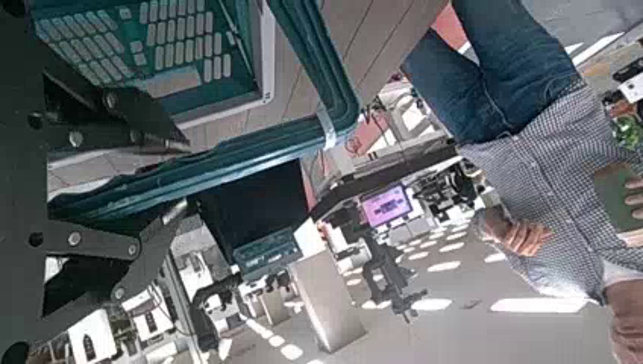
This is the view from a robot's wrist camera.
**Question:** How much greater is the camera distance to pixel 560,160 than to pixel 261,112?
**Answer:** 16.1 centimeters.

**Question:** How much greater is the camera distance to pixel 434,53 than to pixel 285,114?
**Answer:** 30.1 centimeters.

**Question:** How much greater is the camera distance to pixel 225,75 than to pixel 304,43?
**Answer:** 14.8 centimeters.

**Question:** Give me the depth of pixel 572,75.
**Answer:** 83.2 centimeters.

**Question:** What is the true 3D distance from pixel 261,112 to pixel 285,114?
**Answer:** 6.8 centimeters.

**Question:** Between pixel 572,75 and pixel 560,160, what's the distance?
**Answer:** 21.8 centimeters.

